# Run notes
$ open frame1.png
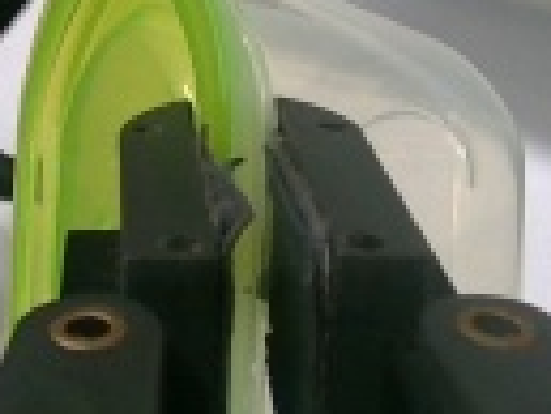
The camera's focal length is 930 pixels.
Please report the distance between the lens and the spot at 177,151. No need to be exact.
10 cm
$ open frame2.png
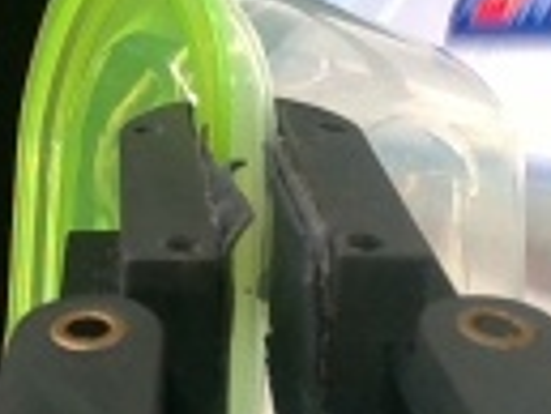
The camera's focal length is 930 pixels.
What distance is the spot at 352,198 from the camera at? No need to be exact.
9 cm
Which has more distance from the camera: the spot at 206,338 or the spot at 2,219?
The spot at 2,219
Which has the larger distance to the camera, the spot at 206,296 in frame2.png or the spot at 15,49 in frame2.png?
The spot at 15,49 in frame2.png
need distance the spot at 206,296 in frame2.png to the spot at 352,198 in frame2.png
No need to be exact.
2 cm
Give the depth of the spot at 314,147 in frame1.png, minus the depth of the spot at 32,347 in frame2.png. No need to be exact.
3 cm
